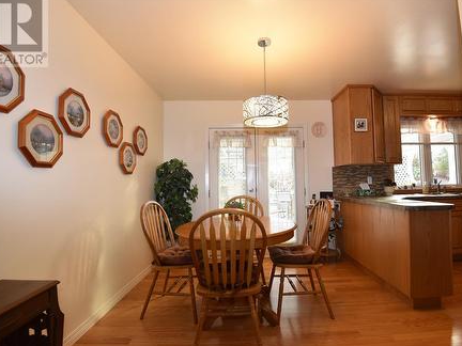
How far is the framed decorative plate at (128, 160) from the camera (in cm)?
270.9
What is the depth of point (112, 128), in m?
2.396
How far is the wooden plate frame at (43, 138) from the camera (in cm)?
147.8
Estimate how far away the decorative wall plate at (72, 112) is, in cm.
185.4
